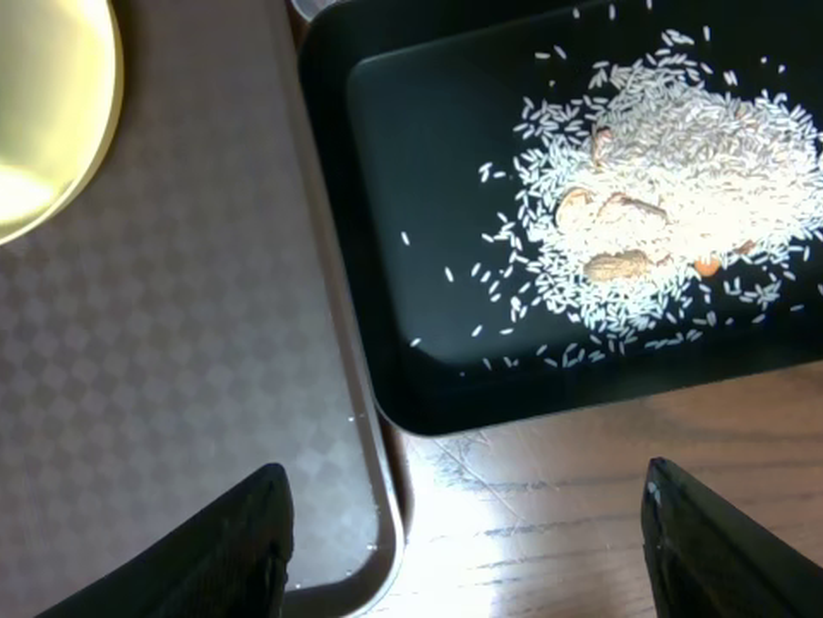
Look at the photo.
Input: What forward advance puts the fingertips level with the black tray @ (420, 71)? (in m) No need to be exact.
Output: 0.21 m ahead.
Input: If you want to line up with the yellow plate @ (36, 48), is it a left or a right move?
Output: Left, I think.
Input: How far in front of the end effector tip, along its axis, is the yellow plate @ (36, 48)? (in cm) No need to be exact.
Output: 23 cm forward.
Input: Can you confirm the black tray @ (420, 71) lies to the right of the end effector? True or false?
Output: false
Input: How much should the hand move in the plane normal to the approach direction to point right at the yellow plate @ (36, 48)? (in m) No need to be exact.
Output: The gripper should go 0.21 m left and 0.07 m up.
